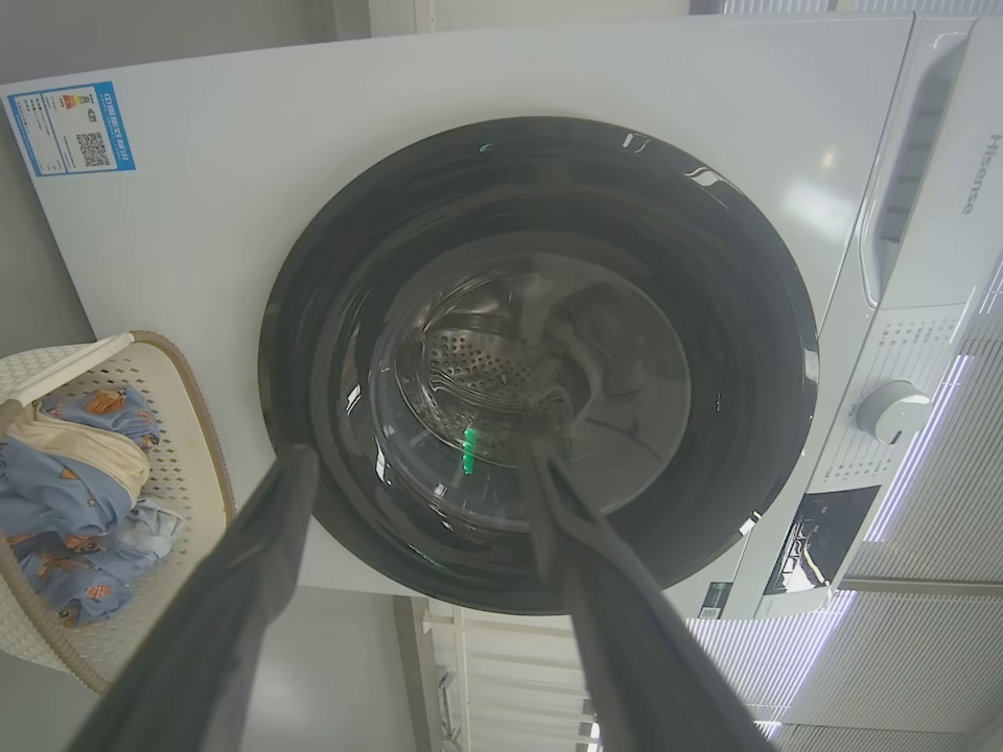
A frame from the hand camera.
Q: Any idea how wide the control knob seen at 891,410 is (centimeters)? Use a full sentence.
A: The width of the control knob seen at 891,410 is 5.4 centimeters.
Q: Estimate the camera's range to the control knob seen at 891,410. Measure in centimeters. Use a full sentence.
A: Seen from the camera, the control knob seen at 891,410 lies at a depth of 43.1 centimeters.
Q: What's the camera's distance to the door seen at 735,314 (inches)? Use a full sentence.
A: Looking through the camera, the door seen at 735,314 is about 15.5 inches away.
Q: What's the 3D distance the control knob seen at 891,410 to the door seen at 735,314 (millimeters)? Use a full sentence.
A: Measured point to point, the control knob seen at 891,410 and the door seen at 735,314 are 183 millimeters apart.
